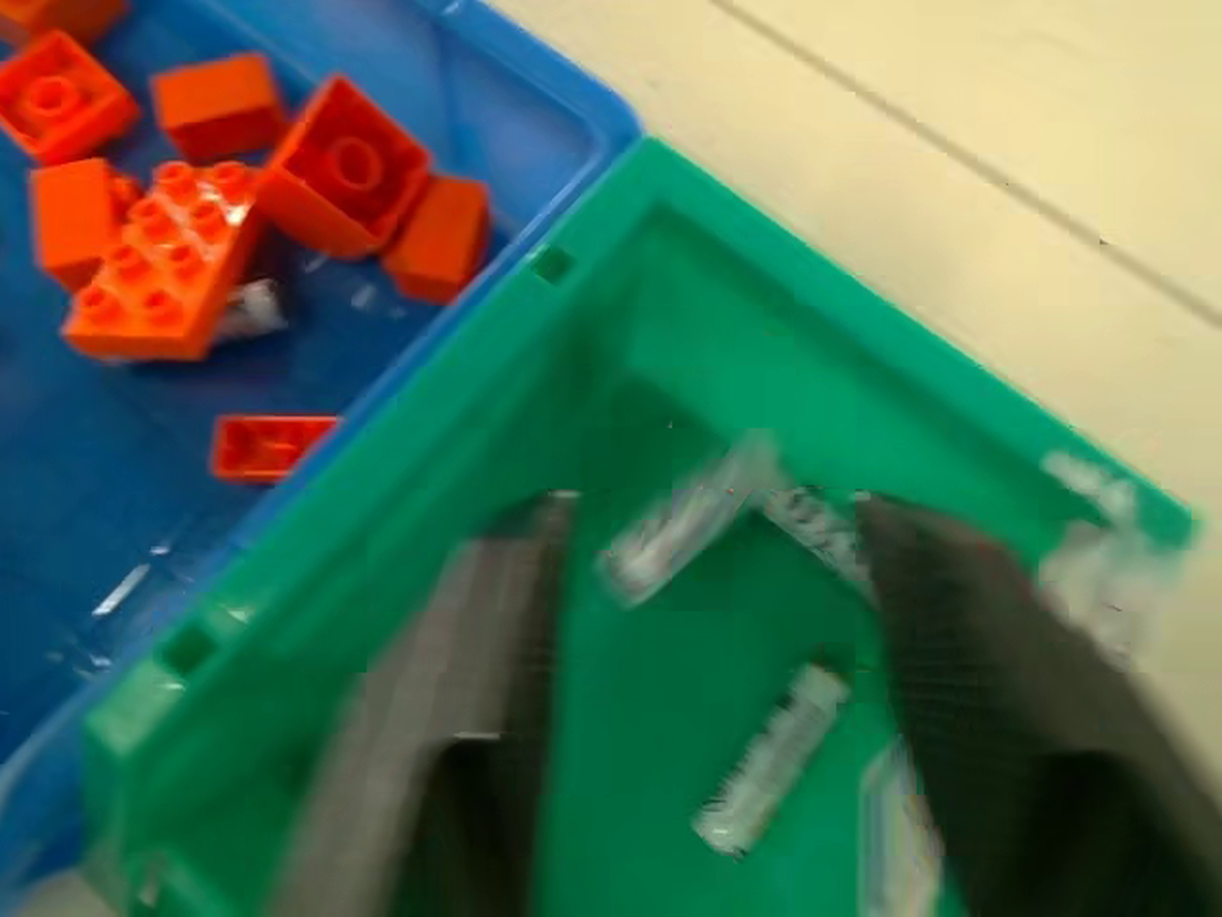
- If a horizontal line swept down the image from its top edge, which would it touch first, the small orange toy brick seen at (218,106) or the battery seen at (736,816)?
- The small orange toy brick
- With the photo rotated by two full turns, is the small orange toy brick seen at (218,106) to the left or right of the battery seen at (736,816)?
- Left
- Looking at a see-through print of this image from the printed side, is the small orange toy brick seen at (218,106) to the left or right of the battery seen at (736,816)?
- Left
